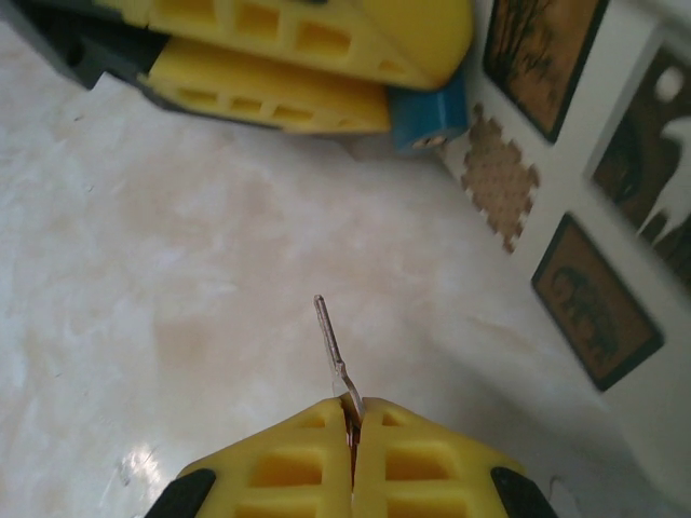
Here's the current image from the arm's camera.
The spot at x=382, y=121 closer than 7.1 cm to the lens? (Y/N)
N
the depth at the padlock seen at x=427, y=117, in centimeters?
It's about 10 cm away.
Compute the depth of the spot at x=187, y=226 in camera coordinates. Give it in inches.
About 7 in.
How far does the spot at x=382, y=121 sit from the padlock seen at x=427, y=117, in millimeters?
~15 mm
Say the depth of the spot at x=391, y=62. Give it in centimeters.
Around 8 cm.
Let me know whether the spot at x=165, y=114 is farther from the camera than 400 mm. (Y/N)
N
